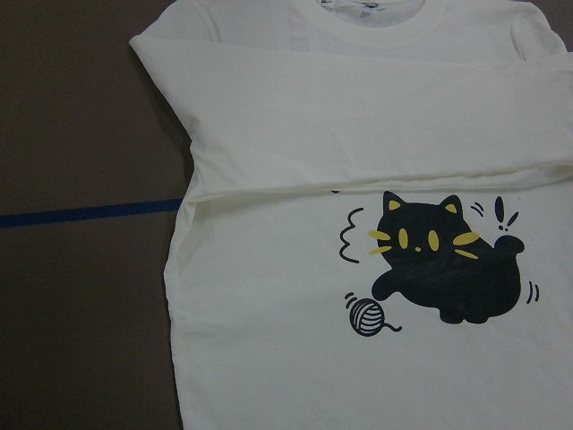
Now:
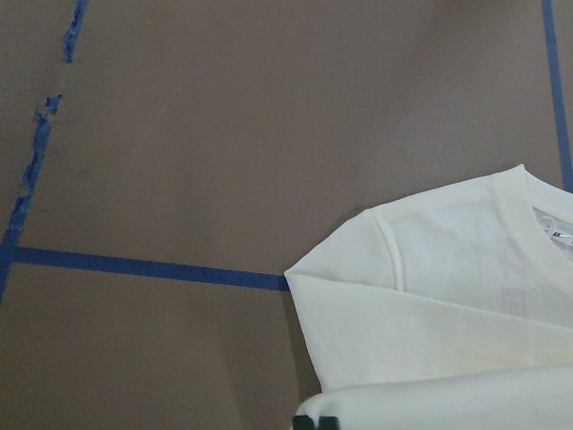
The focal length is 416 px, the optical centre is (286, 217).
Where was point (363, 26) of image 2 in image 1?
out of view
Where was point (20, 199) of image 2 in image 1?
out of view
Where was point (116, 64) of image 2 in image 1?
out of view
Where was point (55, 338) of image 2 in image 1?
out of view
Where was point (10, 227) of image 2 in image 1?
out of view
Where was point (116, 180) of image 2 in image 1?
out of view
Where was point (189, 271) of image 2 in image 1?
[74, 212]
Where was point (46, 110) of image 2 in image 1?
out of view
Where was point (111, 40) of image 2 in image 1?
out of view
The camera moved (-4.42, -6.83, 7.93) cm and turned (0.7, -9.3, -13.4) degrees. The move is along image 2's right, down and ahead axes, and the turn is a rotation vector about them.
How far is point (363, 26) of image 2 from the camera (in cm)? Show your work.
Match in image 1: out of view, so can't triangulate
Depth by eye ≈ 34.7 cm
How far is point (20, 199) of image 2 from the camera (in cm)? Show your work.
Match in image 1: out of view, so can't triangulate
Depth by eye ≈ 27.5 cm
